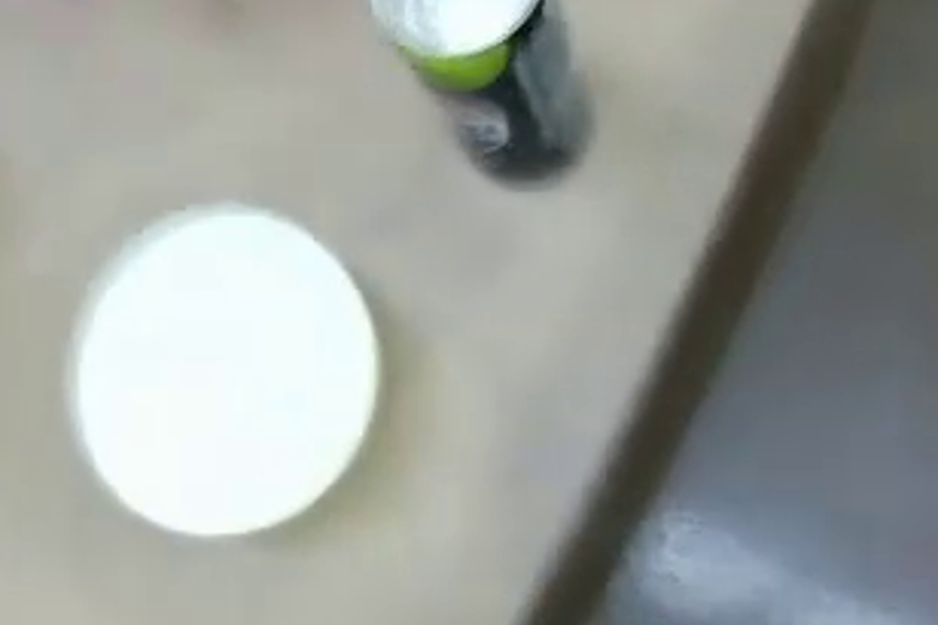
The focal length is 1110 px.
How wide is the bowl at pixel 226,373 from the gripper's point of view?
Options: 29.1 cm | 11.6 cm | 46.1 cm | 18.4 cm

11.6 cm

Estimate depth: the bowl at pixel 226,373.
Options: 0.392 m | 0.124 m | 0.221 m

0.392 m

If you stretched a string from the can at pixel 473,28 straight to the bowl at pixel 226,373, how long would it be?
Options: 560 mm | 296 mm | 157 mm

157 mm

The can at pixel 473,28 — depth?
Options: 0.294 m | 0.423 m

0.294 m

